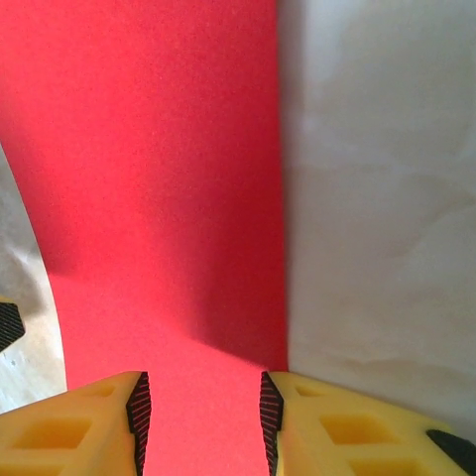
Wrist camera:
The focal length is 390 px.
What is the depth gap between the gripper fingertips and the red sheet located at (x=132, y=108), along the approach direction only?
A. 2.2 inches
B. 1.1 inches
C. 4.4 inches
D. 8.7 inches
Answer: B
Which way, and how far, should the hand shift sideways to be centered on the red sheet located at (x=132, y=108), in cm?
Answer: left 1.8 centimeters
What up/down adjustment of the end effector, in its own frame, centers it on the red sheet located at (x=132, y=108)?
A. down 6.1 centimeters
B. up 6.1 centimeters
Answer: B
